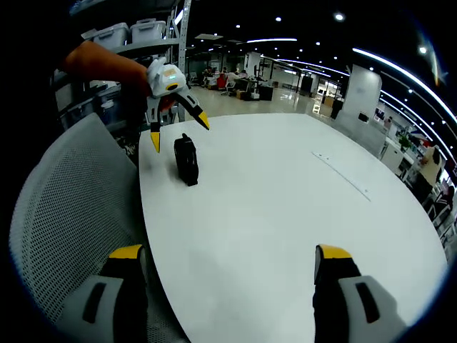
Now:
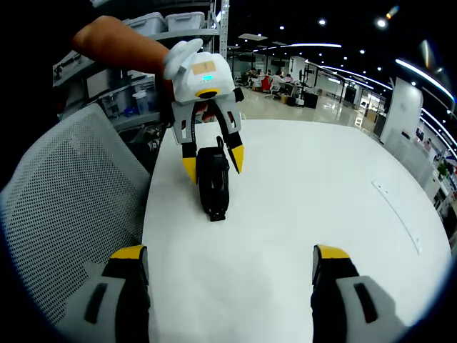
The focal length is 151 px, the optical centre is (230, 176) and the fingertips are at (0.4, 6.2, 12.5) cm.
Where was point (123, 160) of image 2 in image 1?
[117, 161]
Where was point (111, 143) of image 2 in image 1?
[107, 148]
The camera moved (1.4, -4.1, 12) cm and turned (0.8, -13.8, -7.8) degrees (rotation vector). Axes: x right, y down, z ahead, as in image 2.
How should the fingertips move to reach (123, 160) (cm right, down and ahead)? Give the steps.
Same point in image 1: (117, 161)
Lens distortion: too large to triangulate
Estimated depth ~ 24.4 cm
Right of the camera ~ -21.1 cm
Down from the camera ~ -3.2 cm
From the fingertips = (right, down, depth) - fingertips = (-21.1, -3.2, 24.4) - (0.4, 6.2, 12.5) = (-21.5, -9.4, 11.9) cm
Between the fingers? no
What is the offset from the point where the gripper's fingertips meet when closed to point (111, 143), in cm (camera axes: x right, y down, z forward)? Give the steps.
Same point in image 1: (107, 148)
Lens distortion: too large to triangulate
Estimated depth ~ 21.1 cm
Right of the camera ~ -22.0 cm
Down from the camera ~ -6.1 cm
From the fingertips = (right, down, depth) - fingertips = (-22.0, -6.1, 21.1) - (0.4, 6.2, 12.5) = (-22.4, -12.3, 8.6) cm
Between the fingers? no
